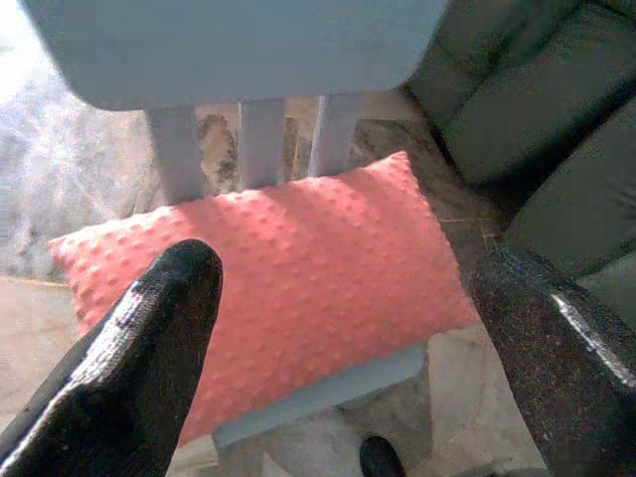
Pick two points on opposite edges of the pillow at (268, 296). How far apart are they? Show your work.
Actual size ~ 21.2 cm
Edges: (226, 195), (305, 384)
Apparent size = sqrt((305 - 226)**2 + (384 - 195)**2) = 205 px
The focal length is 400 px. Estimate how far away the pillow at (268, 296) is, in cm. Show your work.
Depth = focal length * actual size / apparent size = 400 * 21.2 / 205 = 41.4 cm
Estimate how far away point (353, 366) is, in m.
0.408
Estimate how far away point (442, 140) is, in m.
1.020
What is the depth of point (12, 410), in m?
0.597
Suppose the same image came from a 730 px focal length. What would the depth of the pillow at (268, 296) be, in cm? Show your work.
Depth = focal length * actual size / apparent size = 730 * 21.2 / 205 = 75.5 cm
